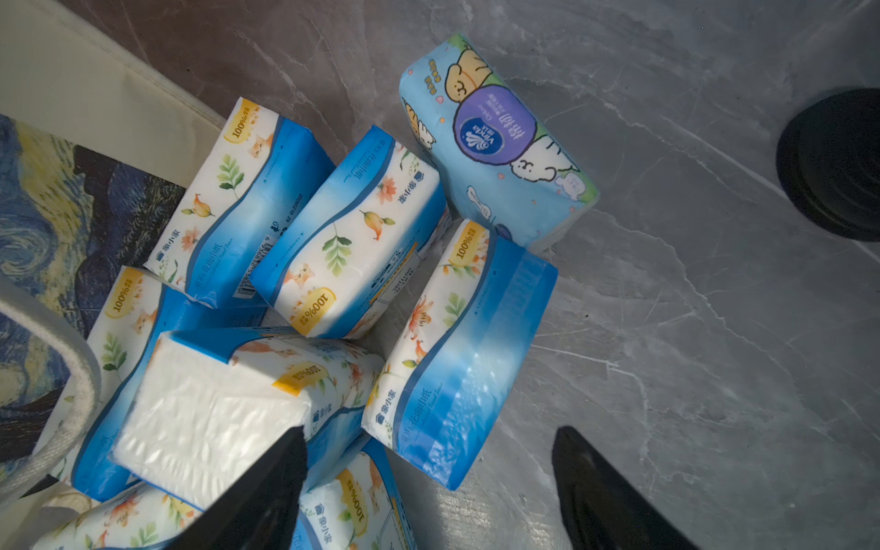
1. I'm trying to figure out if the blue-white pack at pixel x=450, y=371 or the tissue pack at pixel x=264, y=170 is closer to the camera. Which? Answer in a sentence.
Measured from the camera, the closer of the blue-white pack at pixel x=450, y=371 and the tissue pack at pixel x=264, y=170 is the blue-white pack.
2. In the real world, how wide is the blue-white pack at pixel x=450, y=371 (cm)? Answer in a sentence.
Side to side, the width of the blue-white pack at pixel x=450, y=371 is about 6.8 cm.
